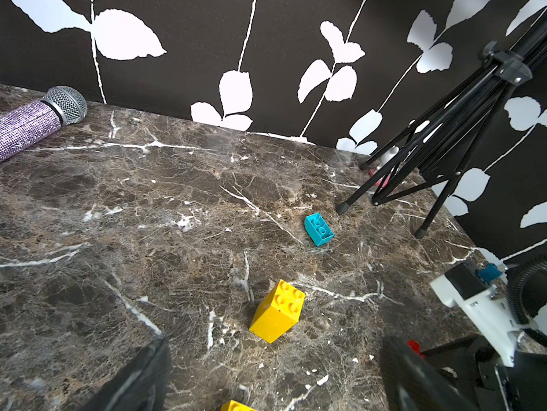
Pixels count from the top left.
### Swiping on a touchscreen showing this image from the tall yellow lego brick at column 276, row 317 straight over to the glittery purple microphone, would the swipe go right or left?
left

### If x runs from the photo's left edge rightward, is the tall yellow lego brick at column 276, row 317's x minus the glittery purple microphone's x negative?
no

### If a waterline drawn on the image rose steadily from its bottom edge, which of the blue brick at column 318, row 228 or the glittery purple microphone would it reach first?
the blue brick

